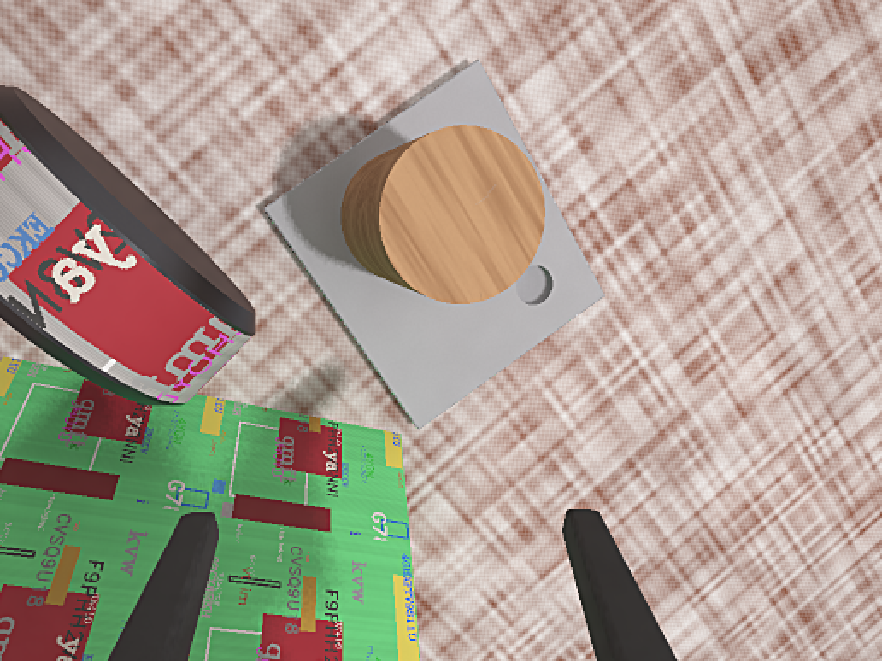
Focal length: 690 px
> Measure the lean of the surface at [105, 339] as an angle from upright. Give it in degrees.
69
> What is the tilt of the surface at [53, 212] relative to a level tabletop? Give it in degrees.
10
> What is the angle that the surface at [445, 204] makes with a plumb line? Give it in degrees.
90
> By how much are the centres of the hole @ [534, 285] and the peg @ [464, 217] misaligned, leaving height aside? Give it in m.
0.05
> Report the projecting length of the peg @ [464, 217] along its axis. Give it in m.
0.06
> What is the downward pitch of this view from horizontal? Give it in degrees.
71
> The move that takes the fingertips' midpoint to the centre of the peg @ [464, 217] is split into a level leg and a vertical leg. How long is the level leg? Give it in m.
0.07
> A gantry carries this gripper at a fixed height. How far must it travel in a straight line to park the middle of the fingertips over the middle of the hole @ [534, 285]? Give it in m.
0.08
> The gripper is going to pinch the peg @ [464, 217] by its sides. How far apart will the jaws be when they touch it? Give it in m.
0.04
